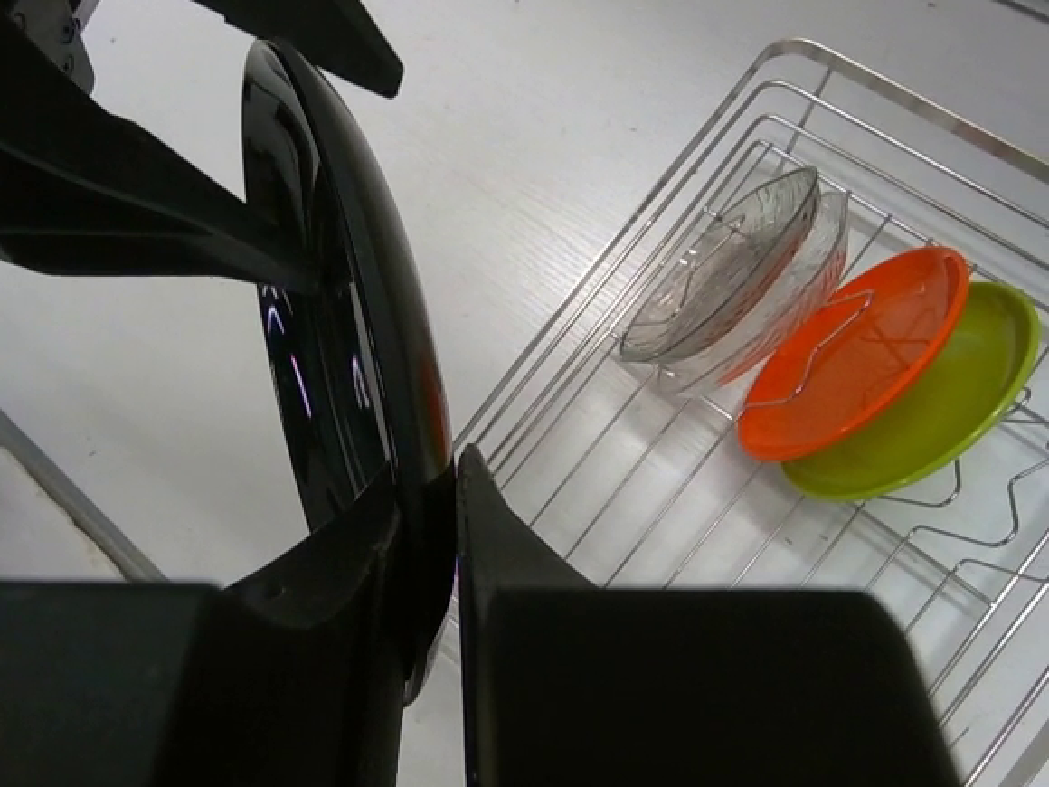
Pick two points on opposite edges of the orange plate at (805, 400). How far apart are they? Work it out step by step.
Real span ≈ 14.4 cm
Edges: (751, 453), (960, 257)
Span in the image = √((960 - 751)² + (453 - 257)²) = 287 px
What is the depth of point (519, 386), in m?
0.505
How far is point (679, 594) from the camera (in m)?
0.034
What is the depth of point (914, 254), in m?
0.401
